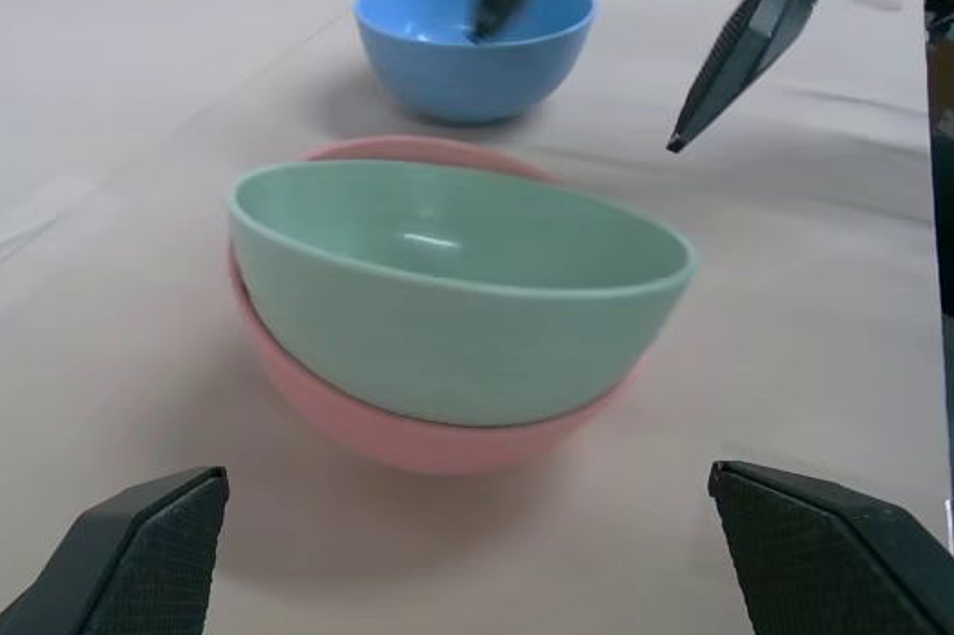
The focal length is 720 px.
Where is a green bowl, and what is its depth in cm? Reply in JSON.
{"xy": [457, 287], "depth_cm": 15.5}
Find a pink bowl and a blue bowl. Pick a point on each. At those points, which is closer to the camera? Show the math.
Pink bowl: at (410, 423), depth ≈ 18.5 cm
Blue bowl: at (476, 48), depth ≈ 34.5 cm
Depths: 18.5 < 34.5
Answer: pink bowl
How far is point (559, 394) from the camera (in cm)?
18.2
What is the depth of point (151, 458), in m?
0.233
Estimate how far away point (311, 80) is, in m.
0.429
